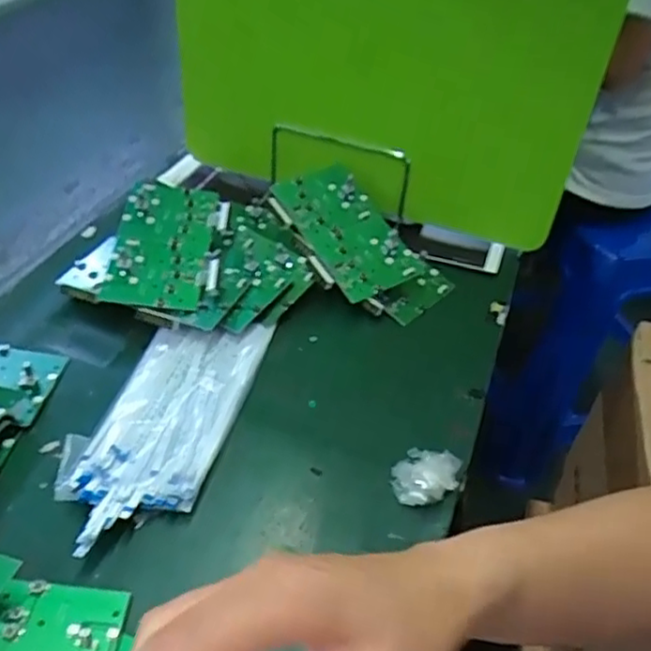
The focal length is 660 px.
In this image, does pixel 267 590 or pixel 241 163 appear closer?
pixel 267 590

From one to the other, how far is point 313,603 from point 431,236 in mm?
536

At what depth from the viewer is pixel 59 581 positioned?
1.274 feet

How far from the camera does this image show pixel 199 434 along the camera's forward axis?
1.526 ft

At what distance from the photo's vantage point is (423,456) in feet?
1.49

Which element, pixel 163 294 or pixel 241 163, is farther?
pixel 241 163

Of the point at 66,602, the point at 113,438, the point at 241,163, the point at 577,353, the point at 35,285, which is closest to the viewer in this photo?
the point at 66,602

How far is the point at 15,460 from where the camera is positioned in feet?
1.50

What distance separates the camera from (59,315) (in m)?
0.57

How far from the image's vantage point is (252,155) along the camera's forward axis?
829 millimetres

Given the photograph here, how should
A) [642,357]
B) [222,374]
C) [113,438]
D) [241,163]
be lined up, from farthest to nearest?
1. [241,163]
2. [642,357]
3. [222,374]
4. [113,438]

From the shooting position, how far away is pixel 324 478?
460 millimetres

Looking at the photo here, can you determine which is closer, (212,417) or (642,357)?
(212,417)

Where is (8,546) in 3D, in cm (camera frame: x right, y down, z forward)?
(-19.5, 13.6, 40.8)

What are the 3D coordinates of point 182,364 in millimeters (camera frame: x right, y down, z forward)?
(-114, 31, 528)

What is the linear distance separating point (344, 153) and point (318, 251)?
0.16 meters

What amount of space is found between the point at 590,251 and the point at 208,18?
29.26 inches

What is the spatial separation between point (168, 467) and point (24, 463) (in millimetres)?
103

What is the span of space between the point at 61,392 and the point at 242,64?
0.38 metres

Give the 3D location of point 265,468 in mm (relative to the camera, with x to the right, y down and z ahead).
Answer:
(-42, 100, 466)

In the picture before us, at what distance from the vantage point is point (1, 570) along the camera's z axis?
36.9 cm

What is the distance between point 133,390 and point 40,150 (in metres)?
1.30

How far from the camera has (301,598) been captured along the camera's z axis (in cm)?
21.5
